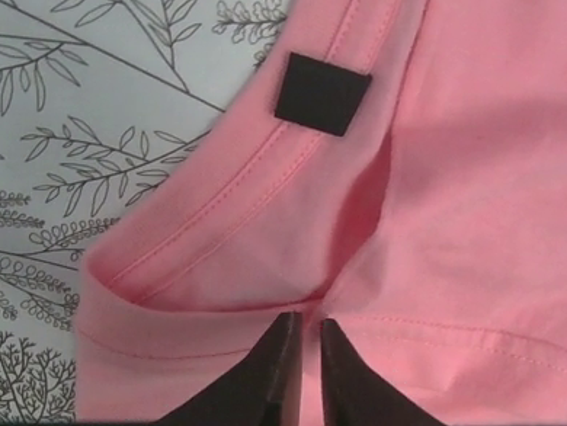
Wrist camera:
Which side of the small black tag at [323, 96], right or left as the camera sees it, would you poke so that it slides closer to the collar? right
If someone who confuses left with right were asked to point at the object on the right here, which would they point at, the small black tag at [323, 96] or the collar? the collar
